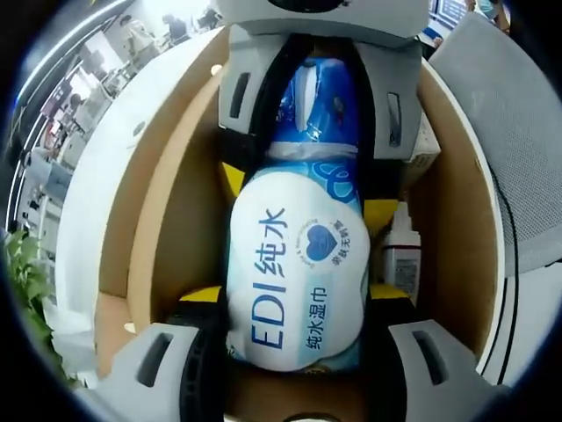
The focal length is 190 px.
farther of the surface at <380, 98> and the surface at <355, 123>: the surface at <355, 123>
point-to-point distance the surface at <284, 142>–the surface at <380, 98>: 0.068 m
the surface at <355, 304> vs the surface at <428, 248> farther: the surface at <428, 248>
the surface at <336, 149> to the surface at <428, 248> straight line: 0.095 m
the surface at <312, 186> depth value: 0.097 m
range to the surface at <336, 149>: 0.112 m
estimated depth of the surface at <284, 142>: 0.118 m
